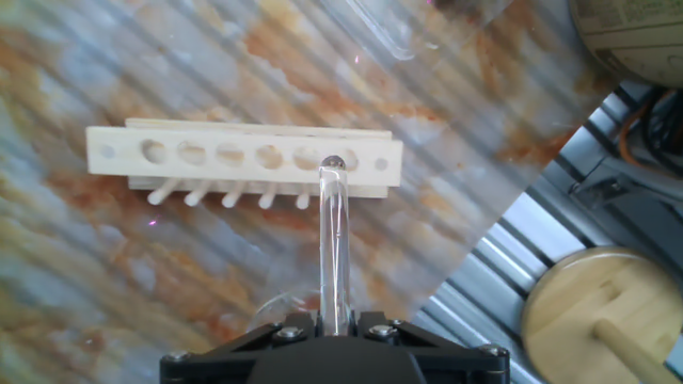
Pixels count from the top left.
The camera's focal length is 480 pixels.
Subtracting the depth of point (490, 20) from that of point (37, 347) gives 6.6 centimetres.
From point (490, 20) to point (37, 347) it is 54.3 centimetres.
The range from the camera to point (124, 346) is 49.5 centimetres.
The depth of point (618, 86) is 44.6 centimetres.
Along the camera's viewing axis, point (97, 250) is 46.9 centimetres out.
